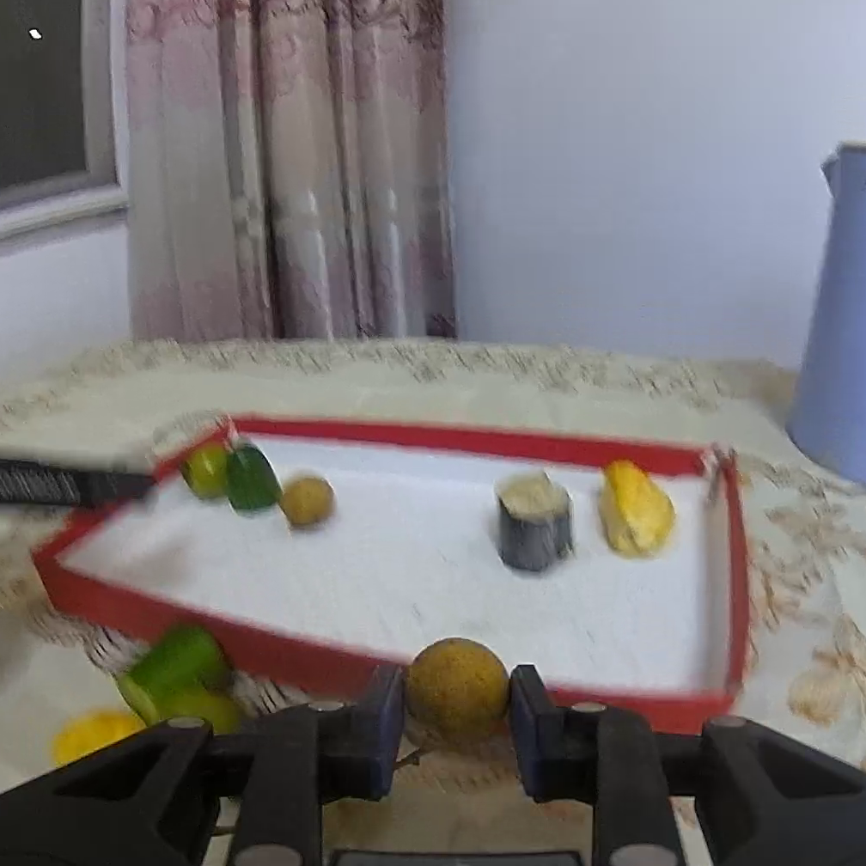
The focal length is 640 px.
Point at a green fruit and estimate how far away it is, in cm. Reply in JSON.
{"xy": [205, 468], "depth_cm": 36.8}
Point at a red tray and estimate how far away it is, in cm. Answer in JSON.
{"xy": [325, 666], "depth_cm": 22.1}
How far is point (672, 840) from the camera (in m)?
0.060
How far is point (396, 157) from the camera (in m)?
1.100
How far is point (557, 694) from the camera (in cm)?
18.8
